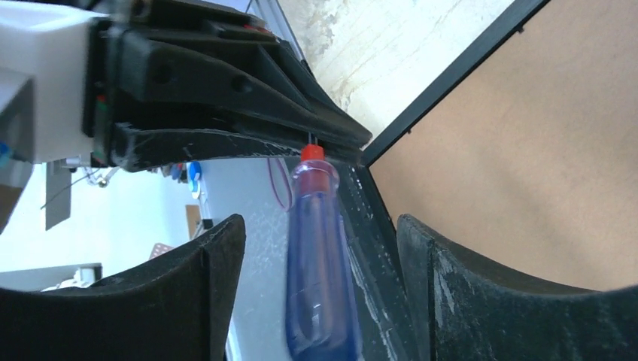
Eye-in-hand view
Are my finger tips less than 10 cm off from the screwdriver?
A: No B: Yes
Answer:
B
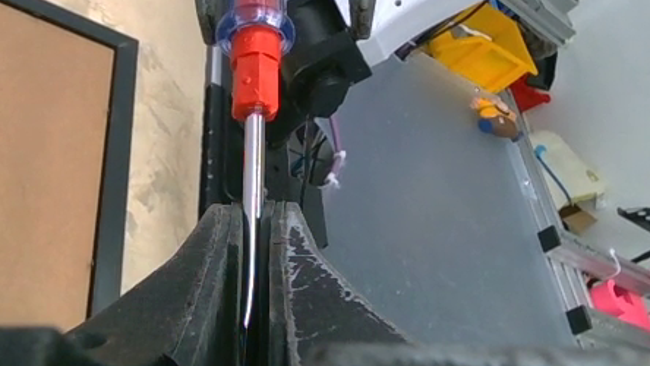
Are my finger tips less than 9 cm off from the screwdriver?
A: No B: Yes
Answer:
B
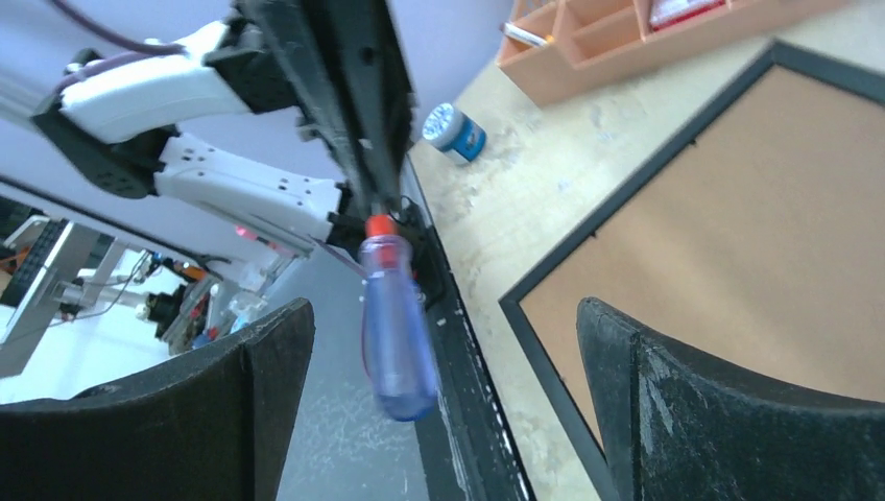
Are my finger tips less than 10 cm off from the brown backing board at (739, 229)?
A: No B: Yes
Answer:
A
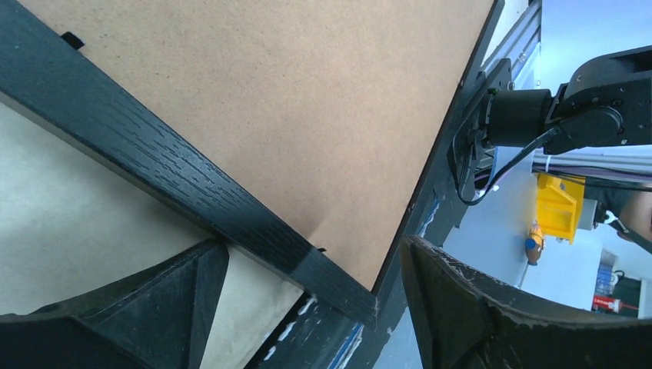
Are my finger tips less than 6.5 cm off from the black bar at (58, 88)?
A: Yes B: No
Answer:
B
